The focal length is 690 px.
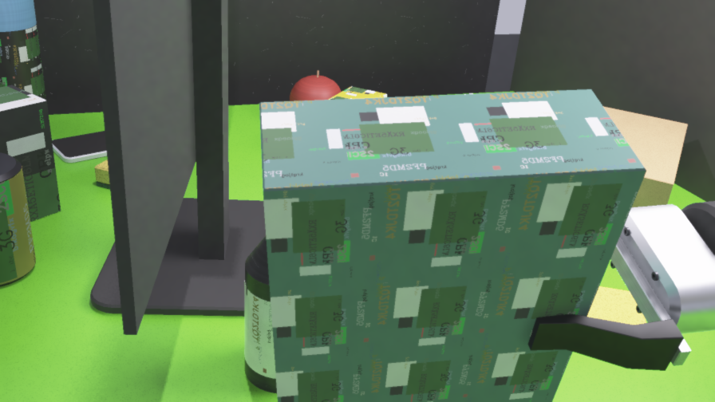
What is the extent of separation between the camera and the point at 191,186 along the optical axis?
0.866m

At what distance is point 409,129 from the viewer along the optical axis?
304 mm

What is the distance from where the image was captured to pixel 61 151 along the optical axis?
2.984 feet

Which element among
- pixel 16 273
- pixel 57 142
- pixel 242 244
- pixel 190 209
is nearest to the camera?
pixel 16 273

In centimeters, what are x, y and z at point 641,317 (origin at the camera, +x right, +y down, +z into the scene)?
(26.0, 10.6, 63.4)

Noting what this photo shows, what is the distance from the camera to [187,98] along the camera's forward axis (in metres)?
0.591

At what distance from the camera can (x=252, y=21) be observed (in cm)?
122.0

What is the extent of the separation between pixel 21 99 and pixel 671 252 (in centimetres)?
63.7

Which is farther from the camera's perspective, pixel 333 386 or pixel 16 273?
pixel 16 273

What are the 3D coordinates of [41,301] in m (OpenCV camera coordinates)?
(-0.287, 0.092, 0.632)

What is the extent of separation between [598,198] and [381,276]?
10.0 cm

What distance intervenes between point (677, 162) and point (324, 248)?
0.630m

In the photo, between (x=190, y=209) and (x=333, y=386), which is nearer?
(x=333, y=386)

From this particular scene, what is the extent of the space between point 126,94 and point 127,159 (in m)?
0.036

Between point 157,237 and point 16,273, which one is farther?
point 16,273

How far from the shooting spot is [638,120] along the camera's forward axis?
0.920 meters

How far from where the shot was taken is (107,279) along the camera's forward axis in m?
0.654

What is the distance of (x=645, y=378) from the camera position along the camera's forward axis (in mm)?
601

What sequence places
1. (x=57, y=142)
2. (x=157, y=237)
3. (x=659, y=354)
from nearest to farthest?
(x=659, y=354) → (x=157, y=237) → (x=57, y=142)

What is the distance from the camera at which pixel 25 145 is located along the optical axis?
2.368 feet

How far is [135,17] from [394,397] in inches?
10.10

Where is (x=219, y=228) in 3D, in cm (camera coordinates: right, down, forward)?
(-13.6, 2.7, 68.4)

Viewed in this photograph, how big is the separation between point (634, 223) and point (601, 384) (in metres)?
0.249
